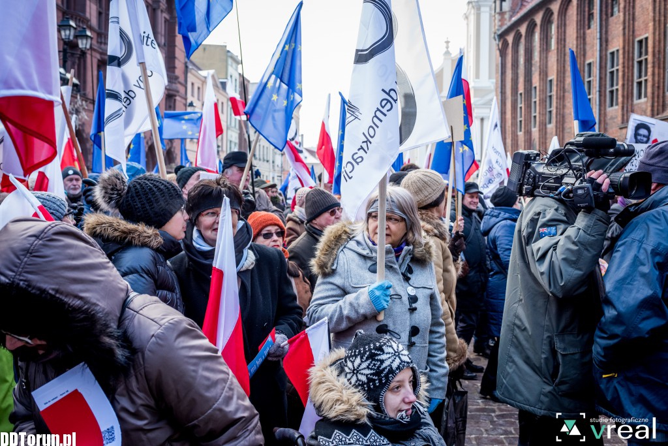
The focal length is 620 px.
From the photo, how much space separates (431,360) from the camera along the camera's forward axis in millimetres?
3576

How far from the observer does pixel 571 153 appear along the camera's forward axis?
140 inches

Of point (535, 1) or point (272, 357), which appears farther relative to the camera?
point (535, 1)

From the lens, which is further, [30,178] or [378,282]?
[30,178]

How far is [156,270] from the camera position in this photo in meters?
3.03

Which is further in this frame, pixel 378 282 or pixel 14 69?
pixel 378 282

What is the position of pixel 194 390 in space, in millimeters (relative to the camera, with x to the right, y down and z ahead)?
(-395, 476, 1751)

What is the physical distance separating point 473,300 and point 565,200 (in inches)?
175

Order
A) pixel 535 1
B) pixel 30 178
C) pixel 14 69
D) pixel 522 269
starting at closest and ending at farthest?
pixel 14 69 → pixel 522 269 → pixel 30 178 → pixel 535 1

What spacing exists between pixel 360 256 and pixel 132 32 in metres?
2.79

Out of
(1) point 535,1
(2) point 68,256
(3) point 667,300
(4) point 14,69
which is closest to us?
(2) point 68,256

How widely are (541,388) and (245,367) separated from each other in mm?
1705

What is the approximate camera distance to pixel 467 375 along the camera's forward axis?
23.5 feet

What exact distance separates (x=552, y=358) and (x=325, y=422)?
1.55 metres

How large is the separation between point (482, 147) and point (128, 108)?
54540 millimetres

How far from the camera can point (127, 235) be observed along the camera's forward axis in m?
3.05

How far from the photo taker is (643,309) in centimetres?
297

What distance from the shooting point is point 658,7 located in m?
27.5

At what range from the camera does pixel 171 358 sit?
174cm

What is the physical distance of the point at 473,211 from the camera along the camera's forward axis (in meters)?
7.79

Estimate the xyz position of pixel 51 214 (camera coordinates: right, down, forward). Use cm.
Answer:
(-153, -5, 333)

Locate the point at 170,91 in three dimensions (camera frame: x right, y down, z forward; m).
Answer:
(-9.02, -7.24, 34.06)

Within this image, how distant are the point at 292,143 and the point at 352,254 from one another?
518cm
